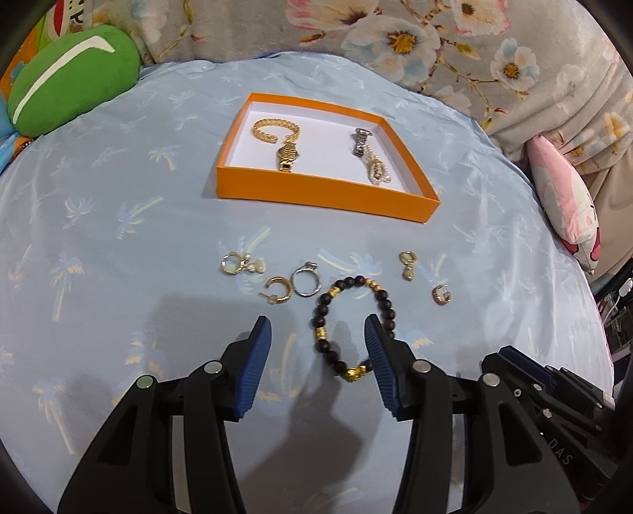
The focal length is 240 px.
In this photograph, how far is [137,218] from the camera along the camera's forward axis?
0.159 metres

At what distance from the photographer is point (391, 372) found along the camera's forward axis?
0.077 metres

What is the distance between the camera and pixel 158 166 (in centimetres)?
19.9

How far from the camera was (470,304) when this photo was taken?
19.1cm

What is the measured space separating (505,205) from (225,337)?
0.503m

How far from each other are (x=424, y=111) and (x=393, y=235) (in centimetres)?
40.6

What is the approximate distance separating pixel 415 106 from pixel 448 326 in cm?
47.2

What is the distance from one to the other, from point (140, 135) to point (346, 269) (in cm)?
30.3

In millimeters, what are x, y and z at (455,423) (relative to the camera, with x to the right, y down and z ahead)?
(99, 120, 123)

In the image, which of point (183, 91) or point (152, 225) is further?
point (183, 91)

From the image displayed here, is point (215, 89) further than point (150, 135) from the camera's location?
Yes

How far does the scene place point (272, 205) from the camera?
0.201 m

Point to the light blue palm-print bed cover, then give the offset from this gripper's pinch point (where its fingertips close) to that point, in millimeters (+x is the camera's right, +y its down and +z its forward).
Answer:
(119, 237), offset (-154, -50, 14)

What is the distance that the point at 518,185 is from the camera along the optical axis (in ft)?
1.533

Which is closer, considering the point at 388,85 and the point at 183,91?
the point at 183,91

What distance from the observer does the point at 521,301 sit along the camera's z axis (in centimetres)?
21.4

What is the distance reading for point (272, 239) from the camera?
0.591ft

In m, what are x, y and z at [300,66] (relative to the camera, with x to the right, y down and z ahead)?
(-0.032, -0.393, 0.390)
